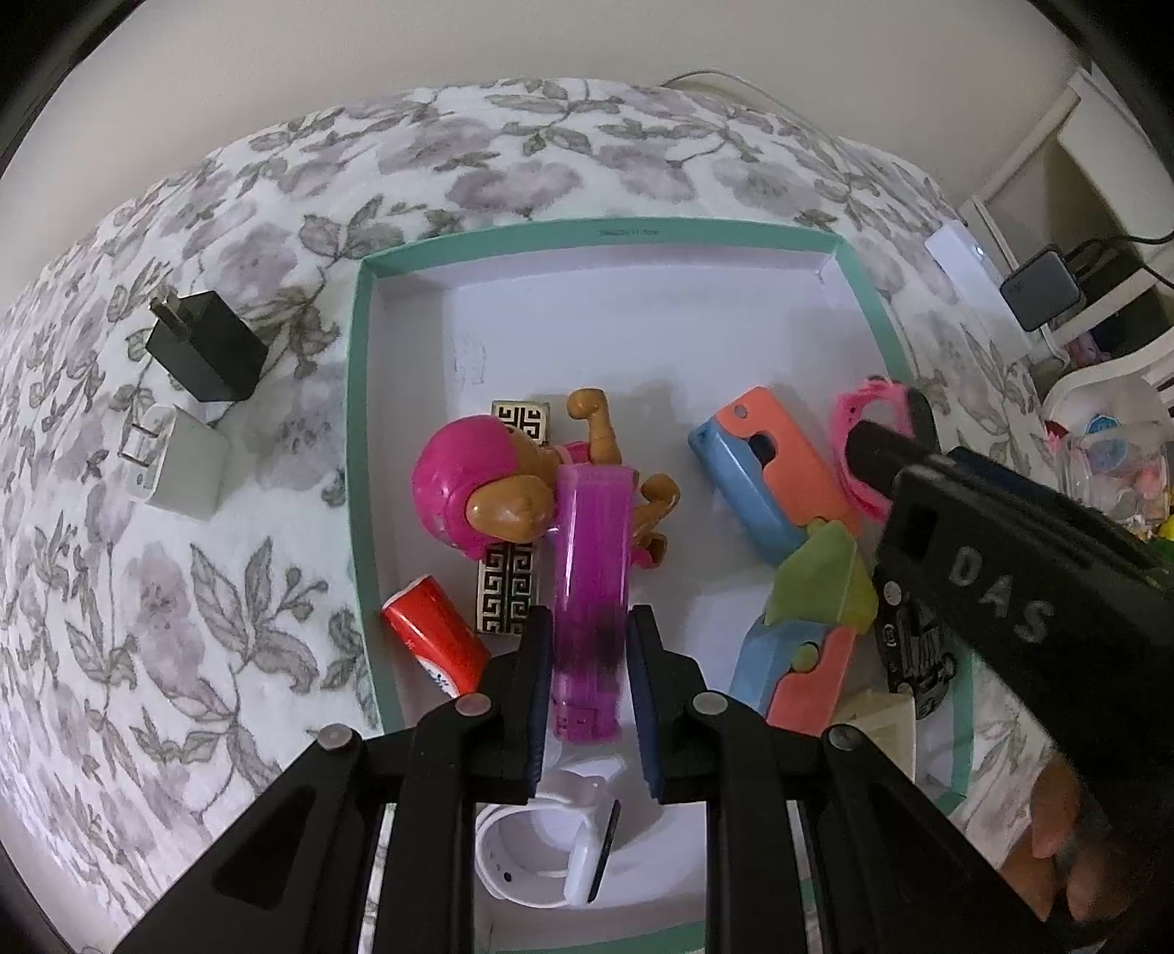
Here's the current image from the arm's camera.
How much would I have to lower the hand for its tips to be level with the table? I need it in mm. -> about 29 millimetres
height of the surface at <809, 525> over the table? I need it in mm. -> about 21 millimetres
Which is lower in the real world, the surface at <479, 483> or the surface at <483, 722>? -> the surface at <479, 483>
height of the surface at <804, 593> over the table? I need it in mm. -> about 28 millimetres
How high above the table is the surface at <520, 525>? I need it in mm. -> about 52 millimetres
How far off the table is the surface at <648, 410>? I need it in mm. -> about 0 millimetres
